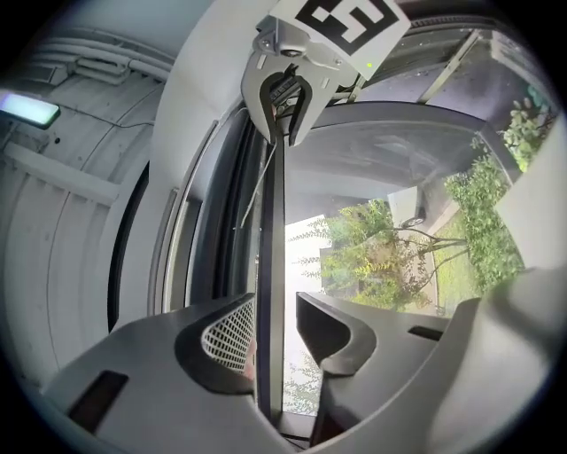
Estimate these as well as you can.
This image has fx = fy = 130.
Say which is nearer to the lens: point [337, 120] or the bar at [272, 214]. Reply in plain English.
The bar at [272, 214] is in front.
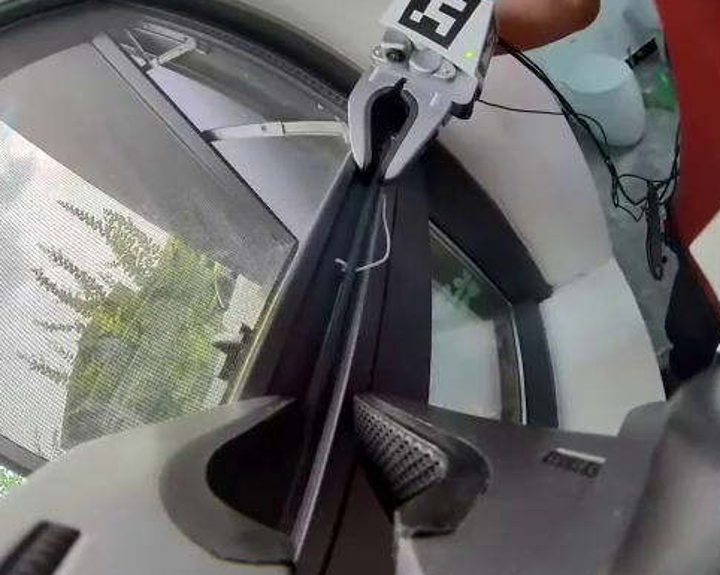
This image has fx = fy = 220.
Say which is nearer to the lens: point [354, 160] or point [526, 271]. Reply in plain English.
Point [354, 160] is in front.
